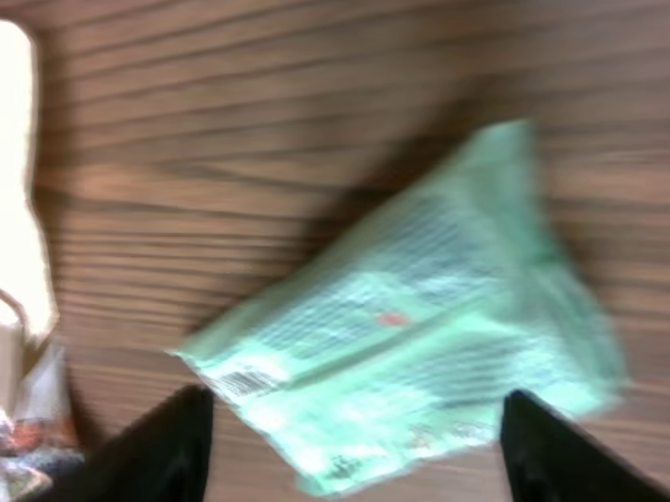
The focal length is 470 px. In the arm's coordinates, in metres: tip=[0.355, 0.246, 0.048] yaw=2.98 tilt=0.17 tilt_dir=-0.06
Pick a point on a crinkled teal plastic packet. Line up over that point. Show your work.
Crinkled teal plastic packet: pixel (440, 315)
Going straight down, the gripper lands at: (380, 322)
Error right in the picture ≈ 0.014 m
Error up in the picture ≈ 0.004 m
Picture right, in the arm's axes = (cos(yaw), sin(yaw)) = (cos(2.98), sin(2.98)) = (-0.987, 0.161)
Picture up, in the arm's axes = (-sin(yaw), cos(yaw)) = (-0.161, -0.987)
Move = error right × picture right + error up × picture up = 0.014 × (-0.987, 0.161) + 0.004 × (-0.161, -0.987) = (-0.014, -0.002) m
Target = tip + move = (0.355, 0.246) + (-0.014, -0.002) = (0.341, 0.244) m
Distance to move = √((-0.014)² + (-0.002)²) = 0.014 m
Lined up before moving (within 0.02 m)? 0.014 < 0.02, so yes
